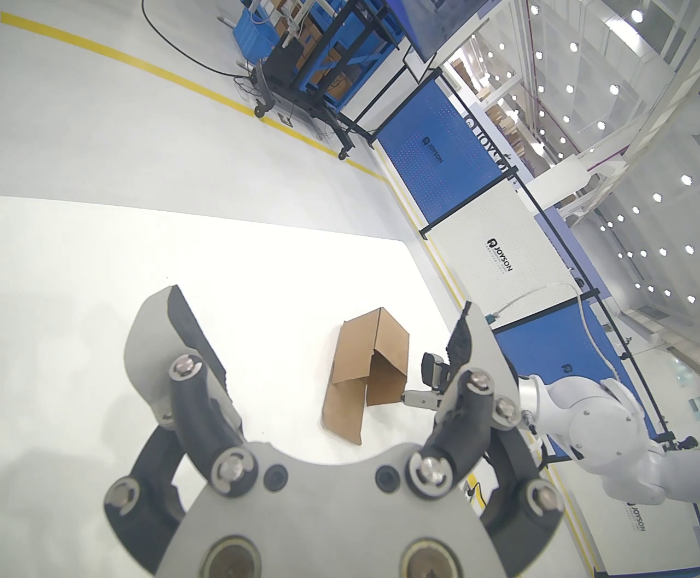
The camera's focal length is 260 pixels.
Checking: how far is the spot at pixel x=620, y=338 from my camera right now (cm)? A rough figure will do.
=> The camera is 242 centimeters from the spot at pixel x=620, y=338.
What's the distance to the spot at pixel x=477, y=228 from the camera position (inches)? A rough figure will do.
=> The camera is 115 inches from the spot at pixel x=477, y=228.
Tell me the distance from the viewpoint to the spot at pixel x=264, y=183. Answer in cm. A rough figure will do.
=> The depth is 156 centimeters.
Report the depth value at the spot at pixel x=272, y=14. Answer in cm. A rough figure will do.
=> Looks like 225 centimeters.
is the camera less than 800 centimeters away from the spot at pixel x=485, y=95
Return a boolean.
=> True
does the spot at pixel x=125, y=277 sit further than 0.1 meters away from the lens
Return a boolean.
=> True
